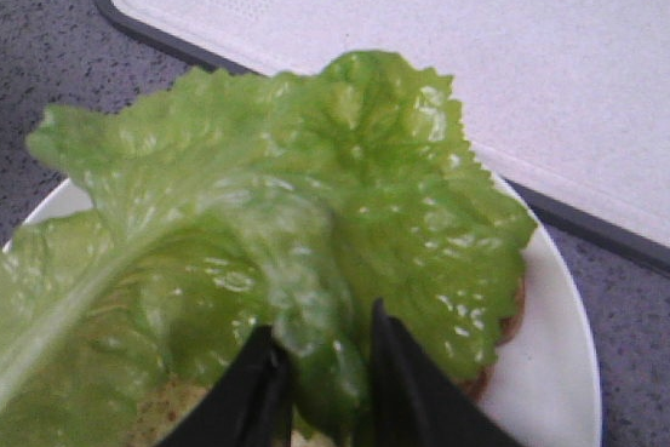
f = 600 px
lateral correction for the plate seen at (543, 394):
right: 59 millimetres
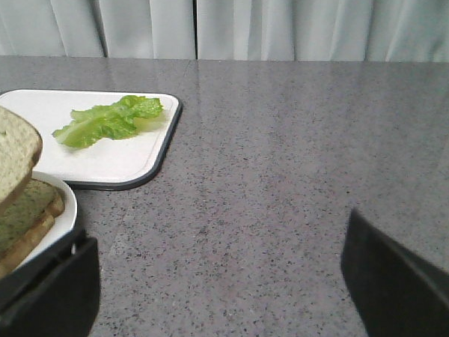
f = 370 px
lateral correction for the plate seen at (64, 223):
left: 147 millimetres
